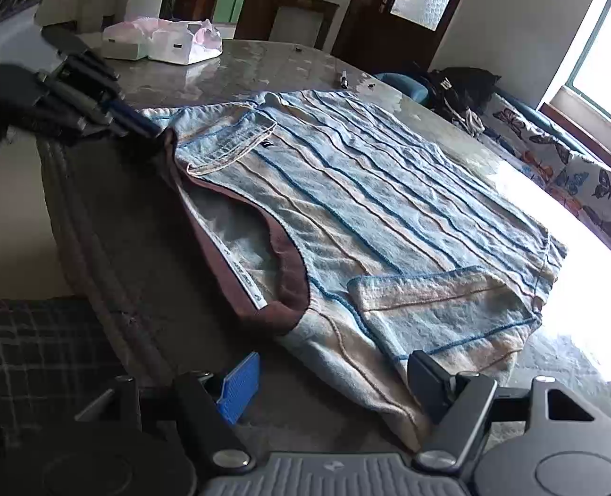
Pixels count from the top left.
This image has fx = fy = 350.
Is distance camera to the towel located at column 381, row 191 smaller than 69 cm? Yes
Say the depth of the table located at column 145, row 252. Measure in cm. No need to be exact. 21 cm from the camera.
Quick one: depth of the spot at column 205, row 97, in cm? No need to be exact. The camera is 41 cm from the spot at column 205, row 97.
